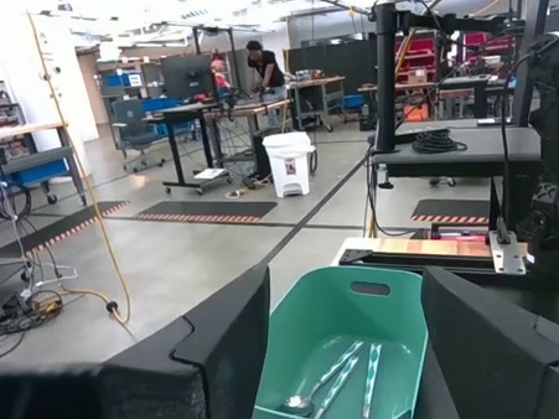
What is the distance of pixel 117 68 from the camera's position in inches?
227.52

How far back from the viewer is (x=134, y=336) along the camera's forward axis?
2202mm

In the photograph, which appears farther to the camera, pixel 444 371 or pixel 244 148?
pixel 244 148

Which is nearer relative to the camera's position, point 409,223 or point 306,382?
point 306,382

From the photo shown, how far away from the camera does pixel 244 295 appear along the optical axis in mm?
84

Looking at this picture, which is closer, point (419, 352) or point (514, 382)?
point (514, 382)

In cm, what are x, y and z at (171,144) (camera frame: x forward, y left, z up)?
(460.9, 119.8, 72.9)

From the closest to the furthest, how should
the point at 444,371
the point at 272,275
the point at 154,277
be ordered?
the point at 444,371, the point at 272,275, the point at 154,277

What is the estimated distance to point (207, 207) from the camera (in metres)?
4.04

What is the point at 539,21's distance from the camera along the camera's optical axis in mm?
828

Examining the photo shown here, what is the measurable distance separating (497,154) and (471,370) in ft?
3.43

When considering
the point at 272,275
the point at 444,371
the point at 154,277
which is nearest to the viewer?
the point at 444,371

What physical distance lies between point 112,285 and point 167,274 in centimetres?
36.7

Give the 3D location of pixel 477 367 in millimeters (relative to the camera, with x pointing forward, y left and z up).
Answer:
(74, -38, -31)

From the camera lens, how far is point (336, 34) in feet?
18.51

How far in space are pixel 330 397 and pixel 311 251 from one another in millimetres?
2339

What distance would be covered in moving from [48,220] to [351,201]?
3048mm

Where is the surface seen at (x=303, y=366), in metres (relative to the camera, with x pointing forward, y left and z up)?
(0.563, -0.034, -0.221)

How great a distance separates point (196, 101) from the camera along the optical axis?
4506 millimetres

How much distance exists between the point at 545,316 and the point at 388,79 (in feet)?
2.42

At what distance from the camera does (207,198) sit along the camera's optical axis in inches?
171.31

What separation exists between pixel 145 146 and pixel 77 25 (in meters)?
1.75

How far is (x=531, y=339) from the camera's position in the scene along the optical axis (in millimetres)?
63
